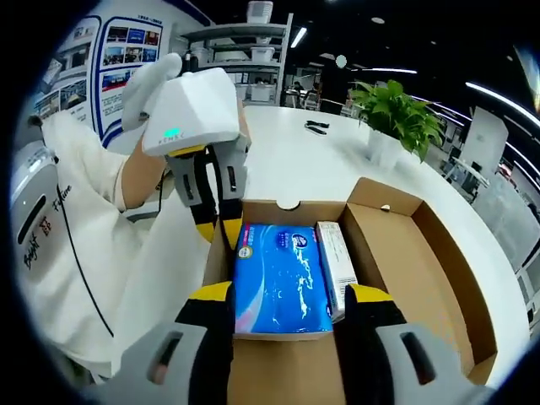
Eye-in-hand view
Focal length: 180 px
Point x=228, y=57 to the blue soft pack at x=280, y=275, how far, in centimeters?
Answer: 349 cm
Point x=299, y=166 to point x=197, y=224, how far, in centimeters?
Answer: 37 cm
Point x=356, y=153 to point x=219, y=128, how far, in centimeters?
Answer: 68 cm
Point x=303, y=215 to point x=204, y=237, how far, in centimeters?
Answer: 12 cm
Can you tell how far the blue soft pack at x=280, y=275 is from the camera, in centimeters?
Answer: 17 cm
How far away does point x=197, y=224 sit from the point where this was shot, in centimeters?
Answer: 18 cm
